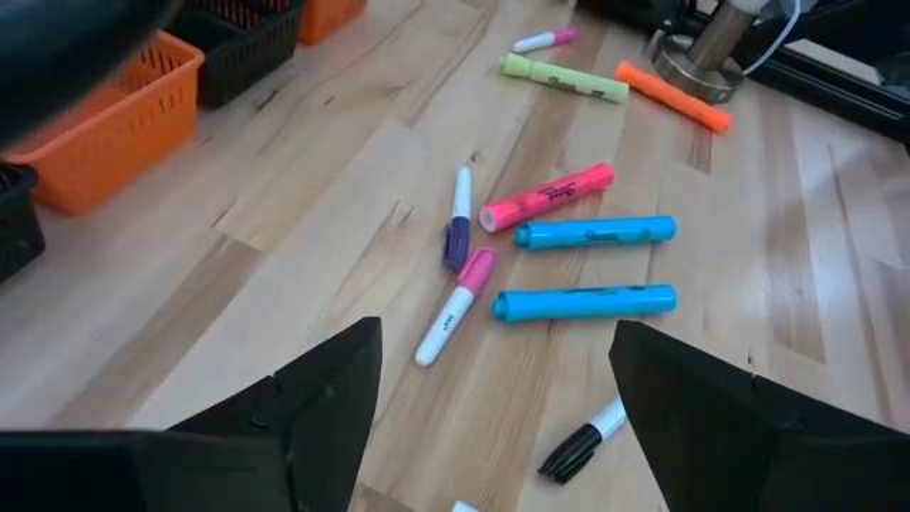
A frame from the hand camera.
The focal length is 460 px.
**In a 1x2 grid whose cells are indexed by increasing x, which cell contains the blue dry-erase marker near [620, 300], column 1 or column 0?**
column 1

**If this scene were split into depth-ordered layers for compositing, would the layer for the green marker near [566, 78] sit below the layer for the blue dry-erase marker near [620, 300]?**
yes

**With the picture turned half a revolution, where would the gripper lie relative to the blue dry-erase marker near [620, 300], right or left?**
right

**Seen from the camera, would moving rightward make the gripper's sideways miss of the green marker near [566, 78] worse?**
no

